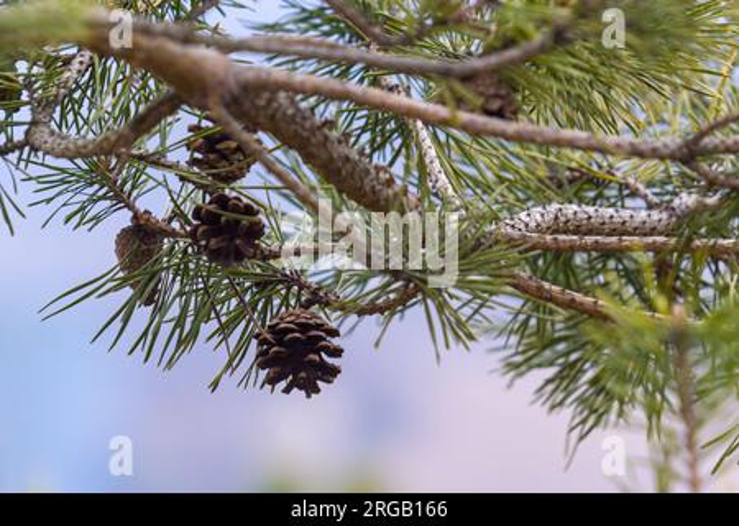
Measure the width of the hanging pine cone at (298, 352) from the image.
A: 9 cm B: 2 cm C: 4 cm
=> C
